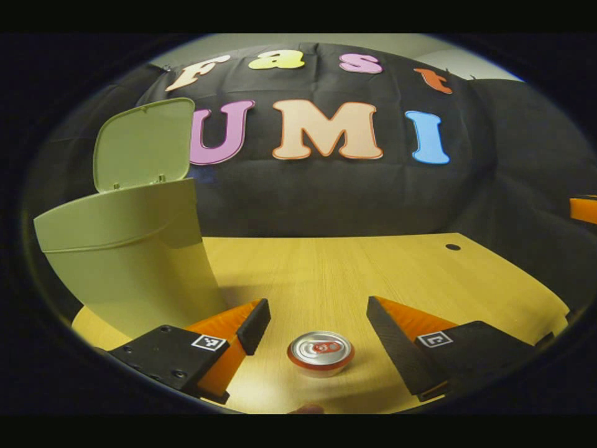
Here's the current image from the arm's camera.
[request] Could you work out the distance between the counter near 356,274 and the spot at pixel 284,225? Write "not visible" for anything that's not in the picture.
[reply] 349 mm.
